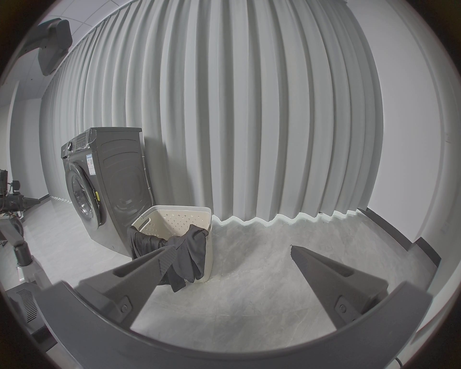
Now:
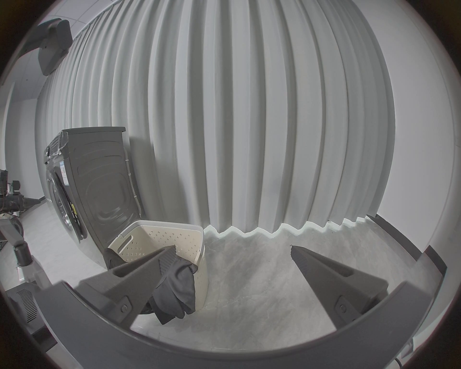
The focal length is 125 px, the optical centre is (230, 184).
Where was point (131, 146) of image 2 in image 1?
[146, 145]
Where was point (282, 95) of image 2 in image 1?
[275, 103]
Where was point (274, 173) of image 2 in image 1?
[269, 168]
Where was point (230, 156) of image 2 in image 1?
[231, 154]
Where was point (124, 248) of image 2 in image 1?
[144, 228]
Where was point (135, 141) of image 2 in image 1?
[148, 140]
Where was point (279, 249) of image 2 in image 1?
[274, 235]
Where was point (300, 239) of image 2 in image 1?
[293, 227]
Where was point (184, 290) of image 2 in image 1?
[198, 250]
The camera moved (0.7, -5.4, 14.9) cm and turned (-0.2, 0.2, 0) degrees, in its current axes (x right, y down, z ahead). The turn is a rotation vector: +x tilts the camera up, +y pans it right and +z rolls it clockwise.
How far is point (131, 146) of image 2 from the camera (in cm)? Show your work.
In image 1: (146, 145)
Lens distortion: too large to triangulate
Estimated depth ≈ 70.5 cm
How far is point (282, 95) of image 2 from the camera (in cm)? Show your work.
In image 1: (275, 103)
Lens distortion: too large to triangulate
Estimated depth ≈ 60.1 cm
